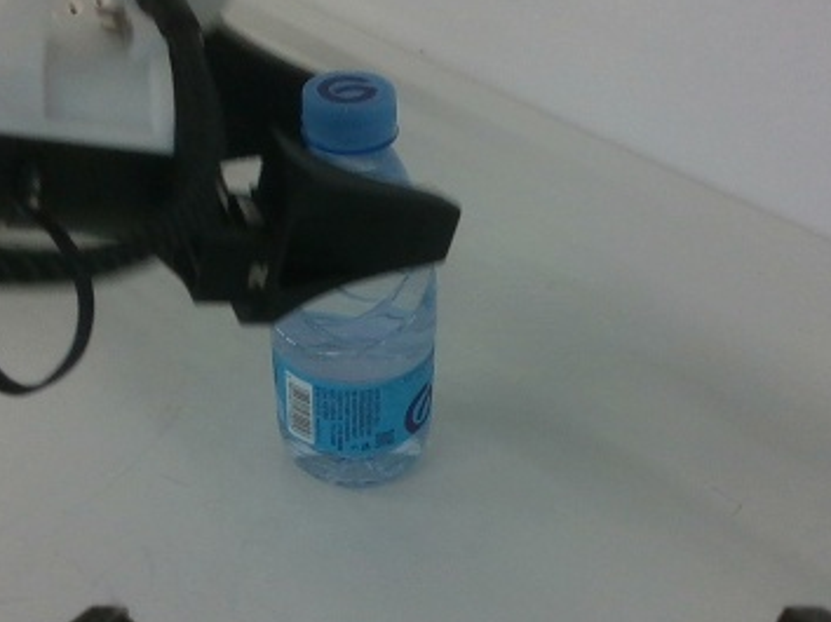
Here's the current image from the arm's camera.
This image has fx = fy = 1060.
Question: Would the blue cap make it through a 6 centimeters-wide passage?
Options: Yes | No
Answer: Yes

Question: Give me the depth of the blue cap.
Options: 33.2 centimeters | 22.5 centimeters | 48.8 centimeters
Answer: 33.2 centimeters

